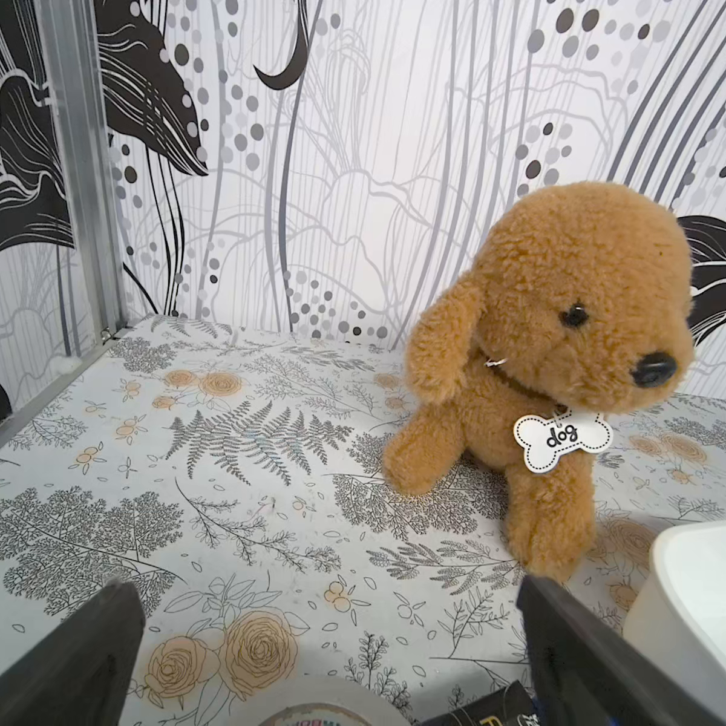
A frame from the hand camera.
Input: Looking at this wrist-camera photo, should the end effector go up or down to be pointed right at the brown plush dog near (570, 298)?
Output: up
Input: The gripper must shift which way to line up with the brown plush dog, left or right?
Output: right
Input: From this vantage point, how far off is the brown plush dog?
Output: 22 cm
